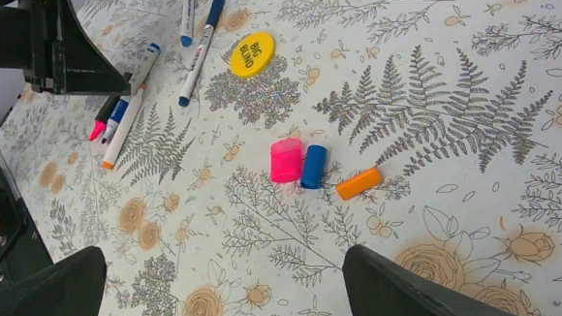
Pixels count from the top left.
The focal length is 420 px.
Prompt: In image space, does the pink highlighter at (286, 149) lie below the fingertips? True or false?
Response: False.

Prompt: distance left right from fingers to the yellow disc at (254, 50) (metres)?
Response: 0.028 m to the right, more or less.

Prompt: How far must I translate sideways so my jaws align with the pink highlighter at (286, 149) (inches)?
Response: My estimate is 1.9 in to the right.

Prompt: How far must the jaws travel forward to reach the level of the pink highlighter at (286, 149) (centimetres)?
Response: Around 16.3 cm to go.

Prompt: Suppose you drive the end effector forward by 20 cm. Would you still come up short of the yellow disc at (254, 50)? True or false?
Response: true

